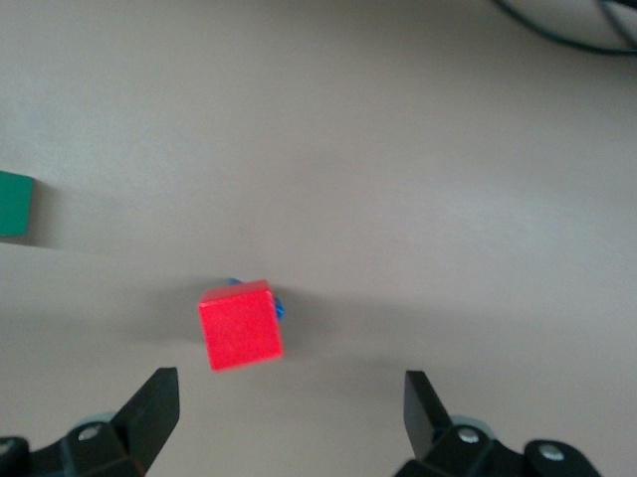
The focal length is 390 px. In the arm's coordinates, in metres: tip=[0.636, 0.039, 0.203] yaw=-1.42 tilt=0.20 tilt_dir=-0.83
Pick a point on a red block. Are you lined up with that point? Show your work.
Red block: at (237, 313)
Spot straight below the gripper: (279, 326)
Error right in the picture ≈ -0.028 m
Error up in the picture ≈ 0.010 m
Picture right, in the arm's axes = (cos(yaw), sin(yaw)) = (cos(-1.42), sin(-1.42)) = (0.150, -0.989)
Picture up, in the arm's axes = (-sin(yaw), cos(yaw)) = (0.989, 0.150)
Move = error right * picture right + error up * picture up = -0.028 * (0.150, -0.989) + 0.010 * (0.989, 0.150) = (0.006, 0.029) m
New position = tip + move = (0.636, 0.039) + (0.006, 0.029) = (0.642, 0.068) m
Length of the move = sqrt(0.006^2 + 0.029^2) = 0.030 m
Lined up (within 0.02 m)? 0.030 >= 0.02, so no
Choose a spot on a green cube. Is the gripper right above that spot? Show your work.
Green cube: at (16, 186)
Spot straight below the gripper: (279, 326)
Error right in the picture ≈ -0.202 m
Error up in the picture ≈ 0.104 m
Picture right, in the arm's axes = (cos(yaw), sin(yaw)) = (cos(-1.42), sin(-1.42)) = (0.150, -0.989)
Picture up, in the arm's axes = (-sin(yaw), cos(yaw)) = (0.989, 0.150)
Move = error right * picture right + error up * picture up = -0.202 * (0.150, -0.989) + 0.104 * (0.989, 0.150) = (0.073, 0.215) m
New position = tip + move = (0.636, 0.039) + (0.073, 0.215) = (0.709, 0.254) m
Length of the move = sqrt(0.073^2 + 0.215^2) = 0.227 m
Lined up (within 0.02 m)? 0.227 >= 0.02, so no
